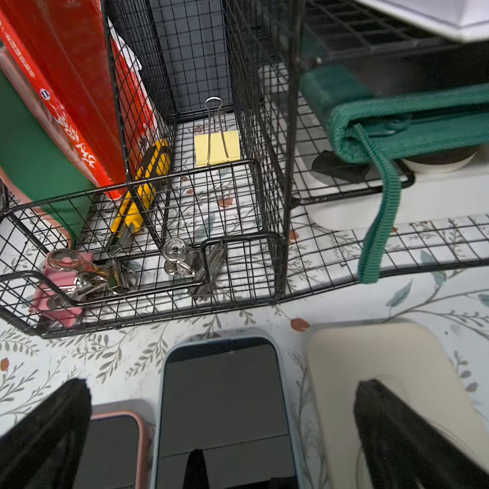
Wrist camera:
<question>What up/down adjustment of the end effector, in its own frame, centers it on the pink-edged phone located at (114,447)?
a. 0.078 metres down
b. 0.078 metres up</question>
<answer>a.</answer>
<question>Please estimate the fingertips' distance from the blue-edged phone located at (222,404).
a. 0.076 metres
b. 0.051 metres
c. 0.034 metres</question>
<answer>a.</answer>
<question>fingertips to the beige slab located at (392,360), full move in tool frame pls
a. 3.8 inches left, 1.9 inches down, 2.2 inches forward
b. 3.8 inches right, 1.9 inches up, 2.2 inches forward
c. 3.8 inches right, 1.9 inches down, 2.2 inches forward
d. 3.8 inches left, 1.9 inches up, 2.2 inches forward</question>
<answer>c.</answer>
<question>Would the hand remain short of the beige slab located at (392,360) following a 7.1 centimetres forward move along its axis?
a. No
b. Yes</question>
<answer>a.</answer>
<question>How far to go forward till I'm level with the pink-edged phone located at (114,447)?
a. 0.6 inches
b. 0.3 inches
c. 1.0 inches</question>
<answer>c.</answer>
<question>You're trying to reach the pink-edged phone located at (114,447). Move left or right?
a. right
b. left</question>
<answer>b.</answer>
